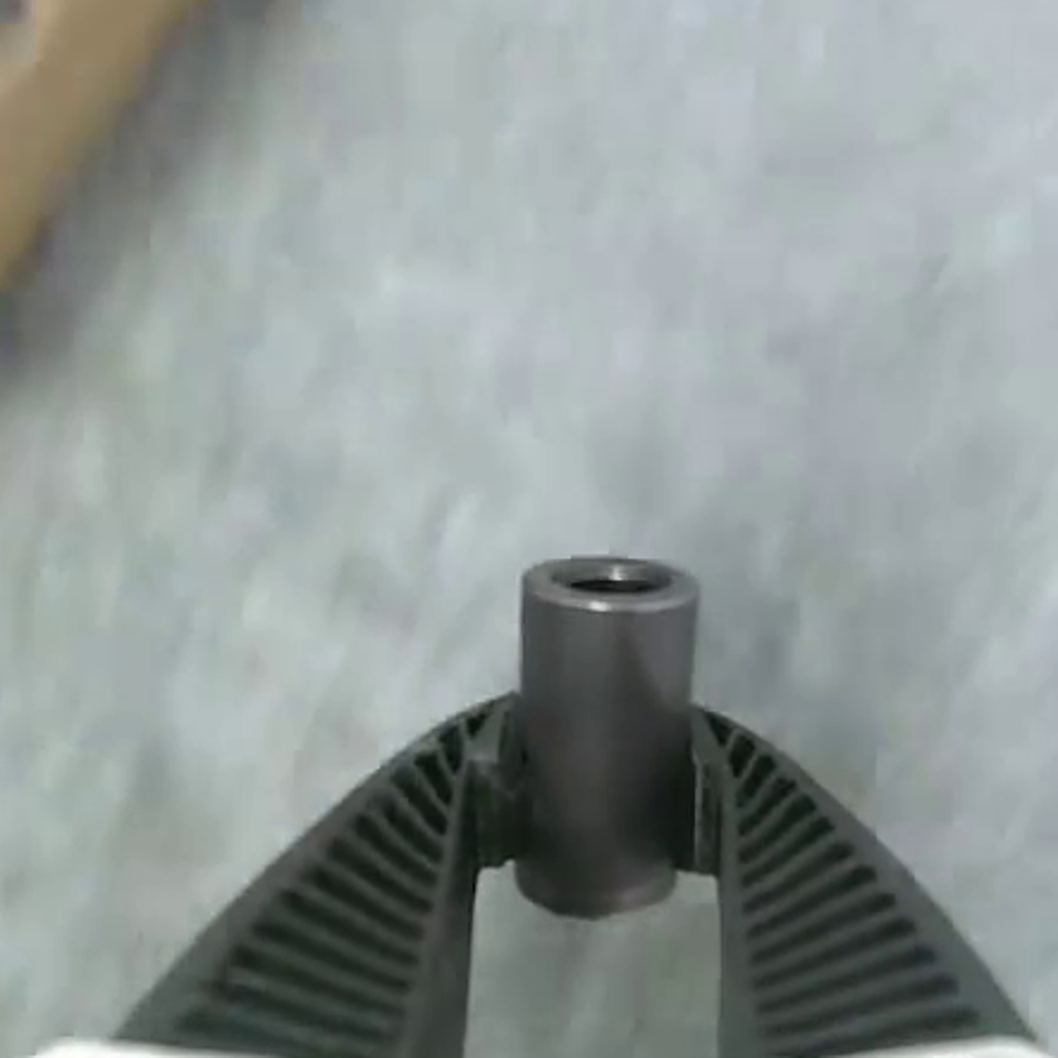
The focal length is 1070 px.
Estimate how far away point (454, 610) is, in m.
0.177
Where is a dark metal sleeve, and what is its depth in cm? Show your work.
Location: (605, 667)
Endpoints: (599, 916), (610, 557)
Apparent span = sqrt((610 - 599)**2 + (916 - 557)**2) = 359 px
True span ~ 4.0 cm
Depth = focal length * true span / apparent span = 1070 * 4.0 / 359 = 11.9 cm
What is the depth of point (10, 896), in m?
0.147
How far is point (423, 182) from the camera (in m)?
0.201
